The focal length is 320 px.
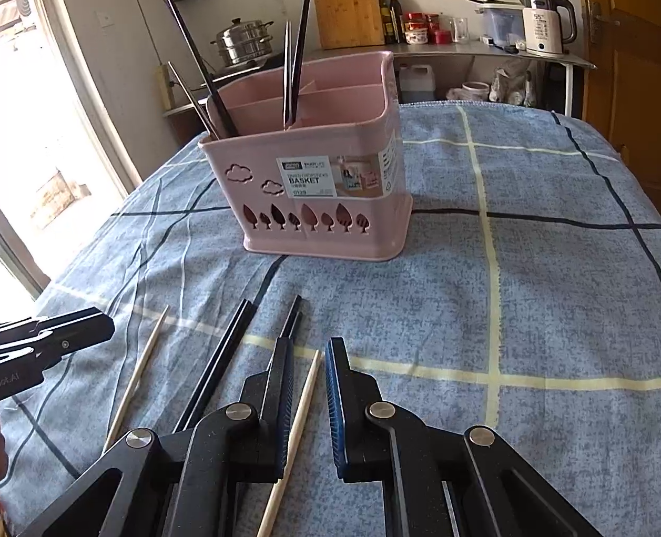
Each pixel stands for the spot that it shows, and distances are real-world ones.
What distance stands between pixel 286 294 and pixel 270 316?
2.3 cm

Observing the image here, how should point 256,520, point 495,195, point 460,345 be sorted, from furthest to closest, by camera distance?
point 495,195 > point 460,345 > point 256,520

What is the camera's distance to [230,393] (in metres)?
0.188

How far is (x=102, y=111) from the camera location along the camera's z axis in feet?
3.316

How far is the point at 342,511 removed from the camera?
0.414 feet

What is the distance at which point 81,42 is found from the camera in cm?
77.7

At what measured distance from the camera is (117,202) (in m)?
1.348

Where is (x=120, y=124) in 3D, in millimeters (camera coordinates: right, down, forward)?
(-901, -631, 1091)

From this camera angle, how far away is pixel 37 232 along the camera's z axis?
2.573m

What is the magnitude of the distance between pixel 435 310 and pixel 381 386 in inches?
2.44

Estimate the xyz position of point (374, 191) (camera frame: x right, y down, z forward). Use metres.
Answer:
(0.030, -0.051, 0.212)

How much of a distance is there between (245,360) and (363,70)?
0.239m

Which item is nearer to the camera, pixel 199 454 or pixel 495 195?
pixel 199 454

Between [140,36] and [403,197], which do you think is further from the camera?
[140,36]

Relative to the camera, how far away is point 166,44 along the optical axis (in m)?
1.168

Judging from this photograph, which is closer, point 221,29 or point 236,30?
point 236,30

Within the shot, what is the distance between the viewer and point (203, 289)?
26.3 cm

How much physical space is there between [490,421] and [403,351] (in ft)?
0.224

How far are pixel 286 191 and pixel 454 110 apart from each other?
36.2 cm

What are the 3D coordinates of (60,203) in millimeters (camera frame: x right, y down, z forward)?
(-3272, -799, 2870)

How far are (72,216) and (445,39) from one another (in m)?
3.699

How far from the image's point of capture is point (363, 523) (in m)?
0.120

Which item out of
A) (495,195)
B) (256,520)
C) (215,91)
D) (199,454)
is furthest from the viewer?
(495,195)
